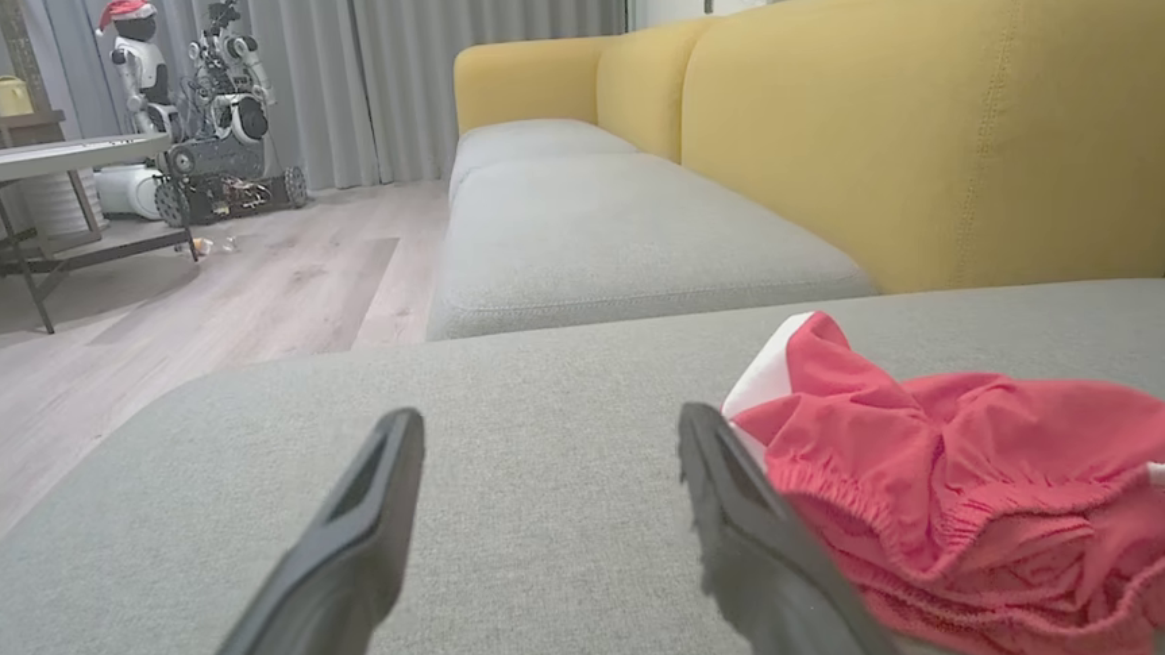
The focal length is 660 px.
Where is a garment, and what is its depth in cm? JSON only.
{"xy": [980, 490], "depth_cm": 25.8}
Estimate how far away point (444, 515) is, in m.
0.35
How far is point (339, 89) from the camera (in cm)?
358.5
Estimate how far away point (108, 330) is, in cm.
181.8
